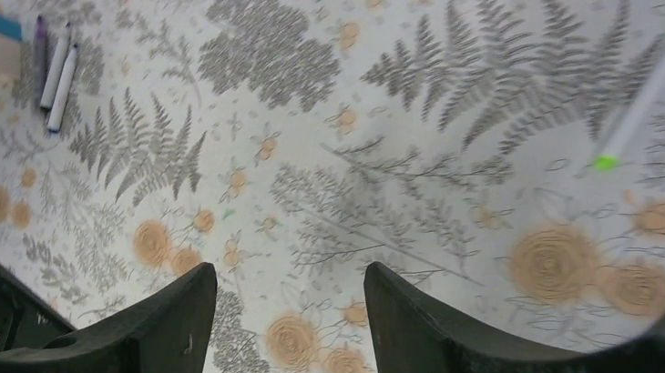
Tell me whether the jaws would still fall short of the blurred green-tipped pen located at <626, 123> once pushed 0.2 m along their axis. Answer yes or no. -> No.
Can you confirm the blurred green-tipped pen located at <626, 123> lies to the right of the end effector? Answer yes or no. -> Yes.
